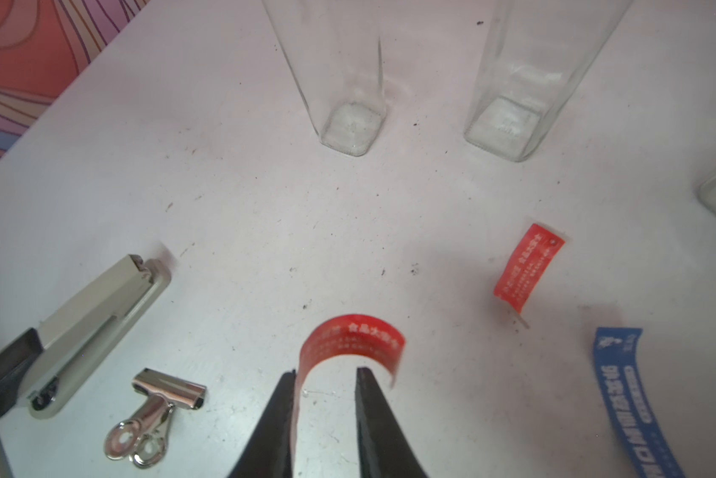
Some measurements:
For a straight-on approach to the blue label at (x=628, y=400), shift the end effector 16.7 cm to the right and 6.6 cm down.
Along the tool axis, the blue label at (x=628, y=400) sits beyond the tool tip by 4.0 cm.
